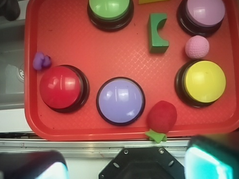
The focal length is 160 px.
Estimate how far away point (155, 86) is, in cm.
29.4
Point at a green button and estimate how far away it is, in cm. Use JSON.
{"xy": [109, 2], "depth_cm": 26.8}
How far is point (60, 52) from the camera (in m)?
0.297
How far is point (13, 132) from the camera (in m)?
0.301
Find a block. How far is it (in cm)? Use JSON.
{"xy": [158, 32], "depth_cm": 29.8}
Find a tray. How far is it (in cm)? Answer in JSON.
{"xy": [79, 48], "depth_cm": 29.7}
